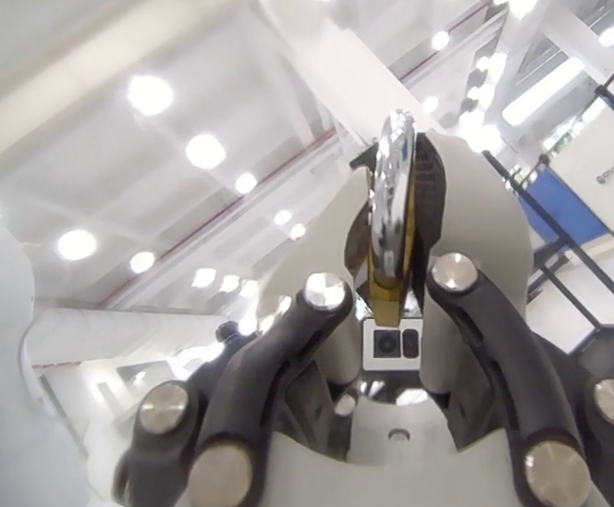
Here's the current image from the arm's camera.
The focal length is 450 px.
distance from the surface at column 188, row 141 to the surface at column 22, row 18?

around 1.61 m

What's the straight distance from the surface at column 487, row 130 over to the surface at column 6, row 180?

around 4.91 m

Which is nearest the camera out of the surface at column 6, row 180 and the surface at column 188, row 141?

the surface at column 6, row 180

